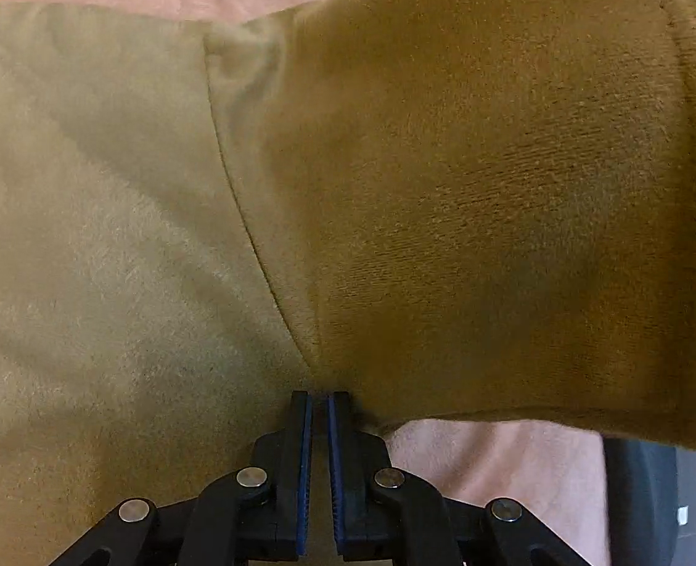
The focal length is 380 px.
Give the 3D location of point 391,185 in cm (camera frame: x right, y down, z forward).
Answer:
(1.1, -2.4, 9.0)

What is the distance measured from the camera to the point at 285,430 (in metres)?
0.092

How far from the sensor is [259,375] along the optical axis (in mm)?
111

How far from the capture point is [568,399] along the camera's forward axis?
0.062 metres

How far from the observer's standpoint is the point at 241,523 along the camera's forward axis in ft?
0.193

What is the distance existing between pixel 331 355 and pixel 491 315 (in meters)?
0.055

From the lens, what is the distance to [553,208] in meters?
0.059

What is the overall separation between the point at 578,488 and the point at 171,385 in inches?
10.22

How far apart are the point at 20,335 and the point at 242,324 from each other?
6.8 centimetres

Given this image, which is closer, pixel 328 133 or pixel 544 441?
pixel 328 133

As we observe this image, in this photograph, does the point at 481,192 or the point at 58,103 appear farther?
the point at 58,103

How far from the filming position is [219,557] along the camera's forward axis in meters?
0.046

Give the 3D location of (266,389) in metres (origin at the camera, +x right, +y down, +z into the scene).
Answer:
(-0.024, 0.032, 0.110)

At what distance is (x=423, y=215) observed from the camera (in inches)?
3.25

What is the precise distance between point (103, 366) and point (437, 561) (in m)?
0.092

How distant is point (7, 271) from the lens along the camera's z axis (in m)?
0.077

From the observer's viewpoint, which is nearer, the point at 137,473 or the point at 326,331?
the point at 137,473

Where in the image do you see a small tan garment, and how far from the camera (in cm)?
(67, 259), 8.9 cm
